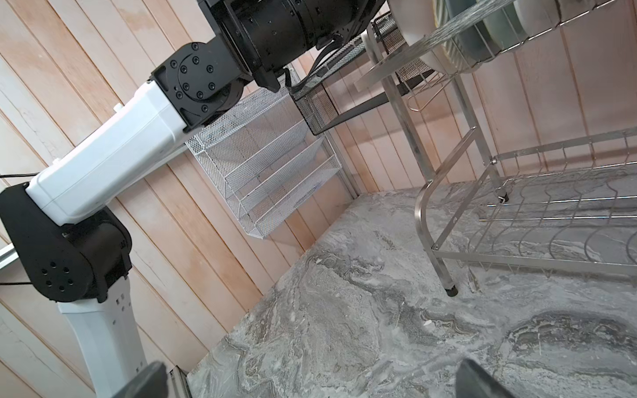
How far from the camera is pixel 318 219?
102.5 centimetres

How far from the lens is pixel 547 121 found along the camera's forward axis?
22.11 inches

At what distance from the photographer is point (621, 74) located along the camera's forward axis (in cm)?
46.3

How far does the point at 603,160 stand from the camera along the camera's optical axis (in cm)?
51.4

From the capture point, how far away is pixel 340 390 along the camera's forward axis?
0.429m

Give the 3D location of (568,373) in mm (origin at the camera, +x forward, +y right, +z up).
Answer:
(296, 252, -165)

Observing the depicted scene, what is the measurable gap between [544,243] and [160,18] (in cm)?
97.1

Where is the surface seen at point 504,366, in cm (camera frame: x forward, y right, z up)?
(33.4, 21.1, -17.8)

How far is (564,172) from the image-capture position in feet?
1.779

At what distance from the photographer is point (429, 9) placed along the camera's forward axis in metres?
0.284

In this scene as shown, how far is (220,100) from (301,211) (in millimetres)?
727

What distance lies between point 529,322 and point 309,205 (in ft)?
2.378

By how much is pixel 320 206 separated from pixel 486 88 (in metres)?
0.584

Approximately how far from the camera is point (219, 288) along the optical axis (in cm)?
84.8

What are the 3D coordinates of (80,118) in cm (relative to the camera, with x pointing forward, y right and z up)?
(69.7, -56.3, 17.6)

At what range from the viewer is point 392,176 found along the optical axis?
3.026 feet

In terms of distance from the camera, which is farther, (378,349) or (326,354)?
(326,354)

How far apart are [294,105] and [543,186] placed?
0.625m

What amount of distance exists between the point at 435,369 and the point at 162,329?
700mm

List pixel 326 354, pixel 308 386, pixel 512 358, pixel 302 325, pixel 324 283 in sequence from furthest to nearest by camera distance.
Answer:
pixel 324 283 > pixel 302 325 > pixel 326 354 > pixel 308 386 > pixel 512 358

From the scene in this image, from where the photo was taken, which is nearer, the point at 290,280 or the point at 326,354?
the point at 326,354

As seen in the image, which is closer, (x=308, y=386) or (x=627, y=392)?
(x=627, y=392)

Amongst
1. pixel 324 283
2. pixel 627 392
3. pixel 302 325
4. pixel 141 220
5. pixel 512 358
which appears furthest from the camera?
pixel 141 220
